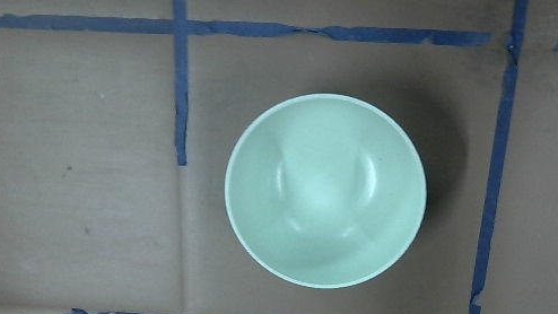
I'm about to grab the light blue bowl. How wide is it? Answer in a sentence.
From the image, the width of the light blue bowl is estimated at 5.2 inches.
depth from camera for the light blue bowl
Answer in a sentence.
The distance between the camera and the light blue bowl comes out to 15.7 inches.
